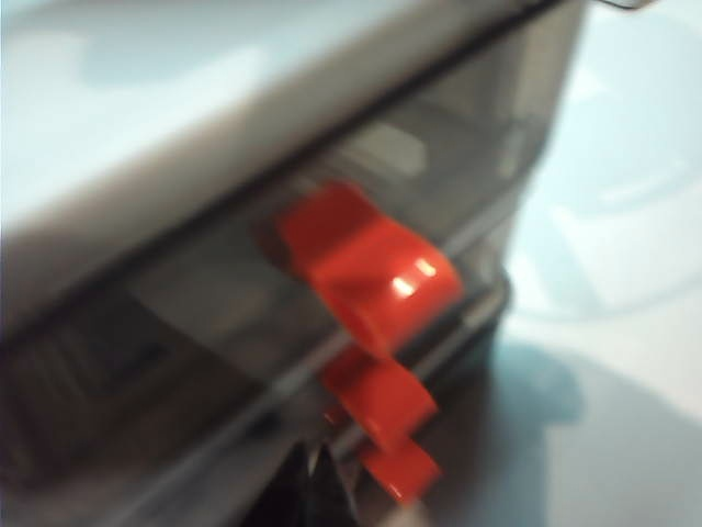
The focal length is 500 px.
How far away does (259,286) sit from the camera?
7.1 centimetres

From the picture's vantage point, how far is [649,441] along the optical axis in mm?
172

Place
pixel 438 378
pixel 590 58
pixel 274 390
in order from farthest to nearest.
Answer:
pixel 590 58 → pixel 438 378 → pixel 274 390

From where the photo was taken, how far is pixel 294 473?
0.281 ft

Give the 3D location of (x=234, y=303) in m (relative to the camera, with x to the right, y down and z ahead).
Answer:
(-0.018, 0.005, 0.069)

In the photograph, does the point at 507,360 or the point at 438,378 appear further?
the point at 507,360

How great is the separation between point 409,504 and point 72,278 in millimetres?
150

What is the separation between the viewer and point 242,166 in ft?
0.176

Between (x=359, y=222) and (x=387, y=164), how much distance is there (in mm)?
10

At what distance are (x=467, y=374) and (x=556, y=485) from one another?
0.046m

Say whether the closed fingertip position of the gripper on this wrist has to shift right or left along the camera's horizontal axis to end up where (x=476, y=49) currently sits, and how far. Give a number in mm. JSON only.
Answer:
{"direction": "right", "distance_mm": 25}

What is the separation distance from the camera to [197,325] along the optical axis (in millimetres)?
67

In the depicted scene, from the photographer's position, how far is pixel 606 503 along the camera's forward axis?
16.3 centimetres

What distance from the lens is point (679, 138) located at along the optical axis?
0.845ft

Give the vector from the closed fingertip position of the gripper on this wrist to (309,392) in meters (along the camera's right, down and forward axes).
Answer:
(-0.002, -0.011, 0.012)

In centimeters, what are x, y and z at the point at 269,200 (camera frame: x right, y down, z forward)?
(-1.1, -0.8, 6.2)

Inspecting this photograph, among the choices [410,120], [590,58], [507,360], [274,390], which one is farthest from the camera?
[590,58]

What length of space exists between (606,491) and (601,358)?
0.049 meters

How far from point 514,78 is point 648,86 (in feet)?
0.844

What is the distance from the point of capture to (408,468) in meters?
0.146

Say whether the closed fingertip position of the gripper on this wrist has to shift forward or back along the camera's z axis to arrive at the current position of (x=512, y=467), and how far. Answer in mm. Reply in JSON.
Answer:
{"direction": "forward", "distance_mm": 77}

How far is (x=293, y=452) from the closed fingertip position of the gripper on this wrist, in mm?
6

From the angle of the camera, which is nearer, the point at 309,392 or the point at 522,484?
the point at 309,392

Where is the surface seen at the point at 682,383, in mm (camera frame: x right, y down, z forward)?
(118, 44, 183)

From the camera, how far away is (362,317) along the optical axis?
0.214 ft

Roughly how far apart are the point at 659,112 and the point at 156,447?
0.970 ft
